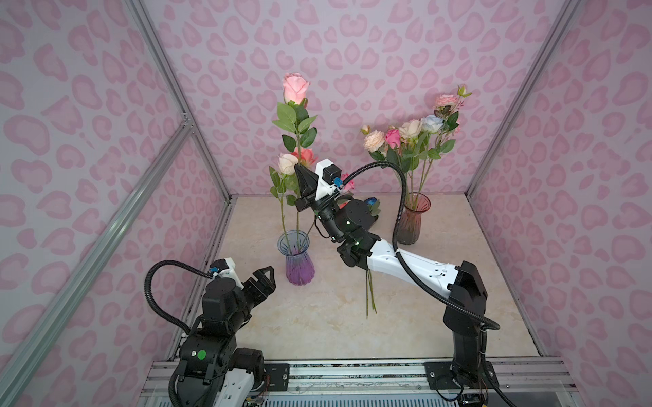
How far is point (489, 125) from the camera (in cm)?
99.6
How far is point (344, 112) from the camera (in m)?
0.96
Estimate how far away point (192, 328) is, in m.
0.50
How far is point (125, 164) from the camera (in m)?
0.69
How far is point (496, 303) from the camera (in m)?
0.89
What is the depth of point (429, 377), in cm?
74.2
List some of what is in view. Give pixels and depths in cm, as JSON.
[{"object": "white blue rose stem", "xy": [429, 144], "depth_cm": 84.9}, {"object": "cream white rose stem", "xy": [413, 128], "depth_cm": 79.0}, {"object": "aluminium base rail", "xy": [395, 382], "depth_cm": 74.0}, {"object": "aluminium diagonal frame bar", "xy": [183, 128], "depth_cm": 91.4}]
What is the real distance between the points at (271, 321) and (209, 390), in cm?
42.7
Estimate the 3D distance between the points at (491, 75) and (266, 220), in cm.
101.7
